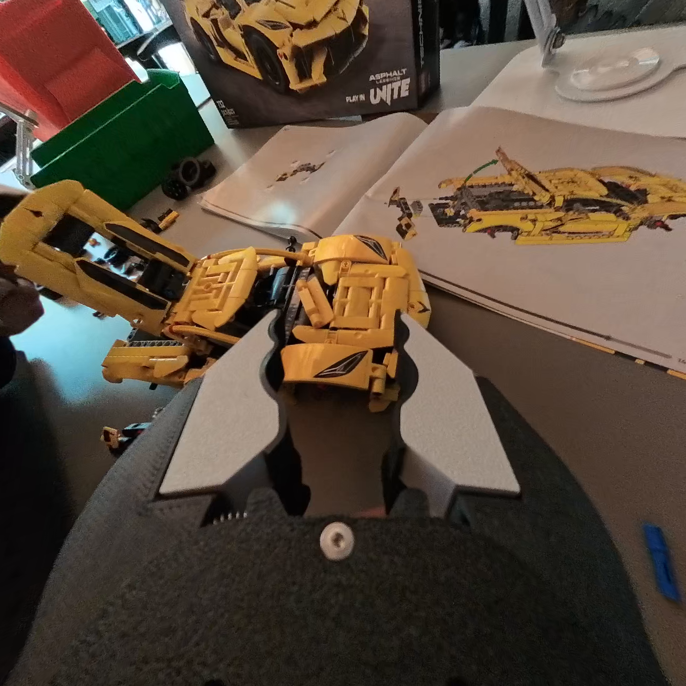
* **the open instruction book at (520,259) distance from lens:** 8.1 in
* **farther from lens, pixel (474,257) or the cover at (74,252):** pixel (474,257)
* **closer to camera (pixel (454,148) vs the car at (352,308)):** the car at (352,308)
